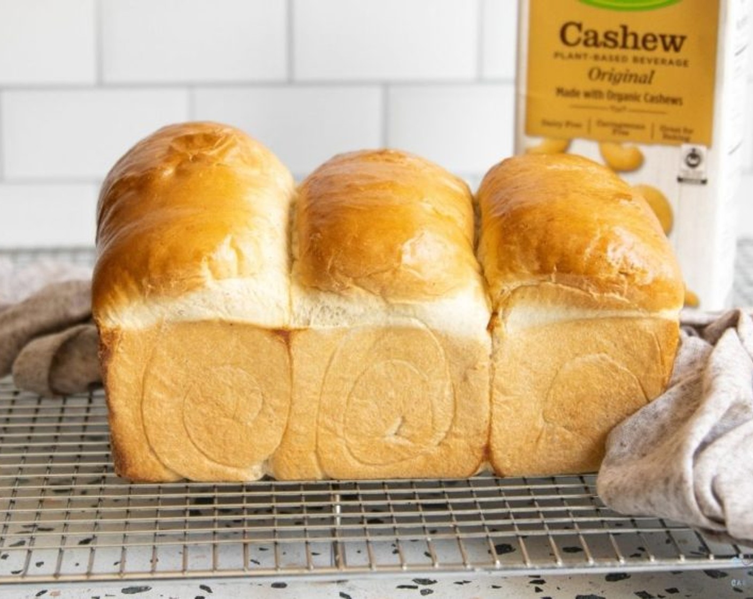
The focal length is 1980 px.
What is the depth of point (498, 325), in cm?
72.9
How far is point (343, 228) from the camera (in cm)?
72.5
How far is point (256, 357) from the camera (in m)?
0.726
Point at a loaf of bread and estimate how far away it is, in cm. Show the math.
Location: (373, 313)
Edges: (92, 308), (675, 322)
Apparent size = √((675 − 92)² + (322 − 308)²) = 583 px
True size ≈ 21.5 cm
Depth = focal length × true size ÷ apparent size = 1980 × 21.5 ÷ 583 = 73.0 cm
